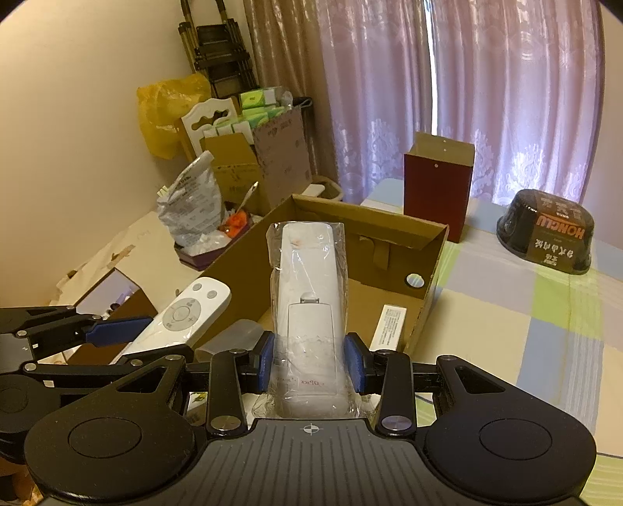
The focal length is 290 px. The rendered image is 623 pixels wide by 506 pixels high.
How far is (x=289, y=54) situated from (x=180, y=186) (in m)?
1.109

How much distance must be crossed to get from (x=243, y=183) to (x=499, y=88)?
121.5cm

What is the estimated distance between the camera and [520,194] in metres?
0.398

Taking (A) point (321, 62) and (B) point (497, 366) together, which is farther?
(A) point (321, 62)

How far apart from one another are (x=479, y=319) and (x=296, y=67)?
1673 mm

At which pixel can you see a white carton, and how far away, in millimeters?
(388, 326), 279 millimeters

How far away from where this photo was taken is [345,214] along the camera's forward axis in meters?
0.356

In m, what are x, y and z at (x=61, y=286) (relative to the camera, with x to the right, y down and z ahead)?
(-1.215, 0.085, 1.031)

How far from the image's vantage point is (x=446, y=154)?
0.389 metres

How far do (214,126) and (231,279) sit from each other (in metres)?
0.926

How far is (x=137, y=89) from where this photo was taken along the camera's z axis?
100.4cm

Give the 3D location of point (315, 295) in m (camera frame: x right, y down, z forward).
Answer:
(0.002, 0.014, 0.156)

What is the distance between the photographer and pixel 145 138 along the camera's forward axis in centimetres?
114.9

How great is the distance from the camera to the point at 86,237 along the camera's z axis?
1130 mm

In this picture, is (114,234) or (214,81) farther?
(214,81)

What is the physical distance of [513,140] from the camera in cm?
102.0

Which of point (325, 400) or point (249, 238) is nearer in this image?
point (325, 400)

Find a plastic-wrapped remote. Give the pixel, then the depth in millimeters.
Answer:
(308, 292), 158 millimeters

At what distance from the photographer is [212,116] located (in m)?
1.188
